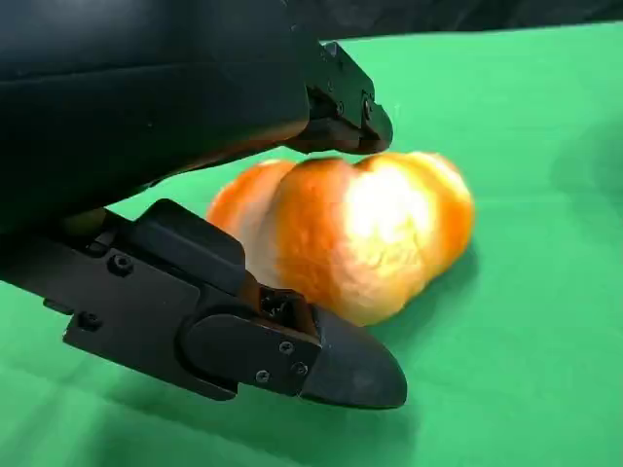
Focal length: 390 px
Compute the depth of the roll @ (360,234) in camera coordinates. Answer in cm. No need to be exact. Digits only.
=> 11
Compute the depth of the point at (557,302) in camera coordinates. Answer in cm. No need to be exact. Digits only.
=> 13
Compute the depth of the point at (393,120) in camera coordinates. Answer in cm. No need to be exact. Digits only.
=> 27
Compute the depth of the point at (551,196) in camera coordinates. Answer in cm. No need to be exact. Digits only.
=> 18
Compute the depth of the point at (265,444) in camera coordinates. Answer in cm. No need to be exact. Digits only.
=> 11
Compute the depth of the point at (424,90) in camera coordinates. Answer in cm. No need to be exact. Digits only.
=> 31
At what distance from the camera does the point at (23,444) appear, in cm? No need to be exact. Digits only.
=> 12
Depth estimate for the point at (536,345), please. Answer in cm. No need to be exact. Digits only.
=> 12
